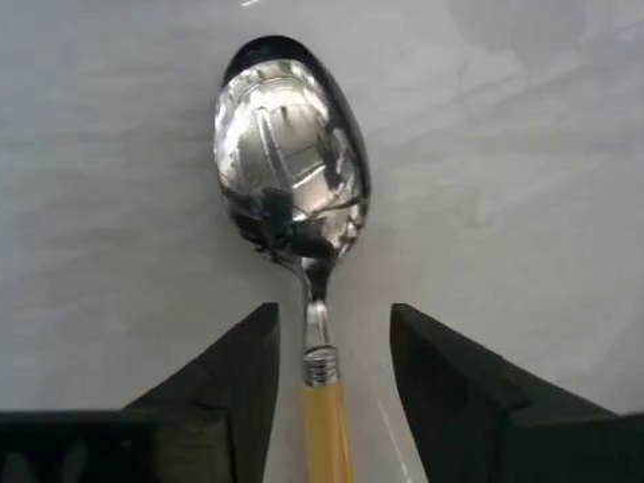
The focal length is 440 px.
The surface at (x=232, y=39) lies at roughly 10.4 centimetres from the camera.
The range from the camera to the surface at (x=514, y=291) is 15.2 centimetres.
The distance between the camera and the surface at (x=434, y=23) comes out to 12.3 centimetres.
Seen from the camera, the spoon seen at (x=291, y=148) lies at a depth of 9.2 centimetres.
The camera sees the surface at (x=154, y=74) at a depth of 9.9 centimetres.
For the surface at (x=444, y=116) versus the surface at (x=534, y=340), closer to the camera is the surface at (x=444, y=116).
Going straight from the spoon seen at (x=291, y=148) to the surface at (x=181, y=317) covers 5.3 centimetres.
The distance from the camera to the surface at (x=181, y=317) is 11.1 centimetres.
